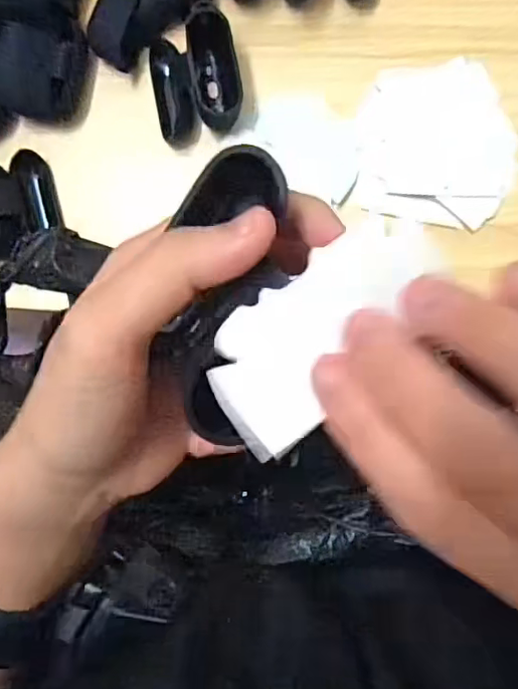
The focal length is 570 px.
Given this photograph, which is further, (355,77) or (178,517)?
(355,77)

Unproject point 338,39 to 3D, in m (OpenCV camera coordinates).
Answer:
(0.051, -0.197, 0.370)

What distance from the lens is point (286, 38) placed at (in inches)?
14.57

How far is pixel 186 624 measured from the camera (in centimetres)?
24.6

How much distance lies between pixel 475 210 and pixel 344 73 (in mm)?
122

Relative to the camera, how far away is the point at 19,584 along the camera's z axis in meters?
0.201

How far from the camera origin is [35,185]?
366mm

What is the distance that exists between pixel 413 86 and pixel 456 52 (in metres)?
0.034

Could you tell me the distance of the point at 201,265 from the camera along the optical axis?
0.140 metres

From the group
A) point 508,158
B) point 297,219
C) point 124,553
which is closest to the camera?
point 297,219

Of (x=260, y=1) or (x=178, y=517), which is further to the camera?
(x=260, y=1)

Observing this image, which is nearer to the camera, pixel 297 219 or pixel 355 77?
pixel 297 219

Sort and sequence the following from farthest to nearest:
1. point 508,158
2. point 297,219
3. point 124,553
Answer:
point 508,158 > point 124,553 > point 297,219

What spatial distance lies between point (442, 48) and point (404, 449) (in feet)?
1.089

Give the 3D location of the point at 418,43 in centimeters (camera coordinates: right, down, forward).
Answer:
(10.2, -19.3, 36.9)

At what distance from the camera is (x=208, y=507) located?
0.263 metres

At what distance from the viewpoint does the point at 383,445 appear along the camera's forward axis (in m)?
0.129

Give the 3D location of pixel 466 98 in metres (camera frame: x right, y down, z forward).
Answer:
(0.130, -0.155, 0.362)

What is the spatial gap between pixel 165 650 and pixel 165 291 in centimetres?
17.5

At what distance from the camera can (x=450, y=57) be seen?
0.366m

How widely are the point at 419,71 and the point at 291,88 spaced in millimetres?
83

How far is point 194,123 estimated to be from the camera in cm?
36.5

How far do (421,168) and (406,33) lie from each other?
0.298 ft
